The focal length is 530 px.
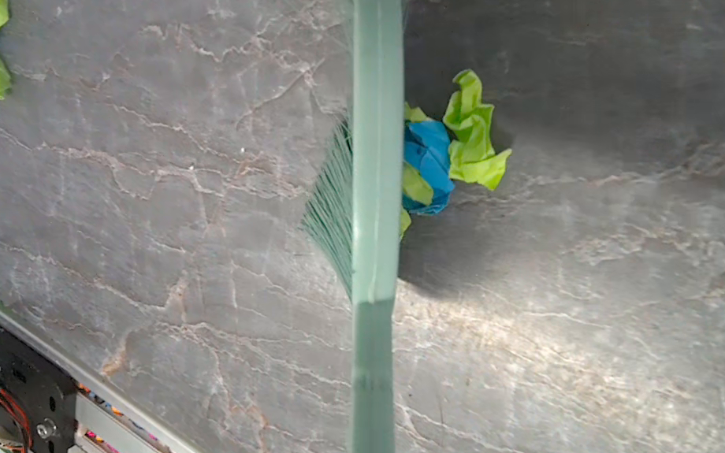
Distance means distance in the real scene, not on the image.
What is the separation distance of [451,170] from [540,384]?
8.3 cm

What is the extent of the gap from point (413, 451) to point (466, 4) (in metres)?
0.17

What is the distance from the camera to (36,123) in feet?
1.03

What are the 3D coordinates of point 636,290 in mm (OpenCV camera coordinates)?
(93, 21, 177)

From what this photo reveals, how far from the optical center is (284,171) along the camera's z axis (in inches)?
9.31

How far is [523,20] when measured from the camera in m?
0.18

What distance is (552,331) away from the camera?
193 millimetres

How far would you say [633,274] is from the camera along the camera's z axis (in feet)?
0.58

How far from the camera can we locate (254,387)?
27.0cm

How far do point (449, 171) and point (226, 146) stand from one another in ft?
0.37

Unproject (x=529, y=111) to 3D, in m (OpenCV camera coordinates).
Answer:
(0.057, -0.037, 0.184)

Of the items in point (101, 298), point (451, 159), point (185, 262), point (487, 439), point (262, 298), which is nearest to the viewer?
point (451, 159)

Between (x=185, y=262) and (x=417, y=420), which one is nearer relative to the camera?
(x=417, y=420)

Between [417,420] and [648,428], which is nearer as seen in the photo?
[648,428]

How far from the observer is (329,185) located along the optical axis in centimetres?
22.4

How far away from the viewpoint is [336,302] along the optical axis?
23.6 centimetres

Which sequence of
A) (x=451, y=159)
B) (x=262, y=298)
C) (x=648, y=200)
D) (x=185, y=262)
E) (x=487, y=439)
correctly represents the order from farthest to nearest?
(x=185, y=262) > (x=262, y=298) > (x=487, y=439) > (x=451, y=159) > (x=648, y=200)

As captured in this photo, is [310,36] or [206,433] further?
[206,433]

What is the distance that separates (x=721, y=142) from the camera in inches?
6.28

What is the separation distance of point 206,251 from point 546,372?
0.17 meters

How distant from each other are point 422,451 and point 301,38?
173 millimetres

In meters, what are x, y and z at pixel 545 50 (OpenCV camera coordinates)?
(0.061, -0.054, 0.178)

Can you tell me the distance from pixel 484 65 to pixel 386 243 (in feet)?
0.33
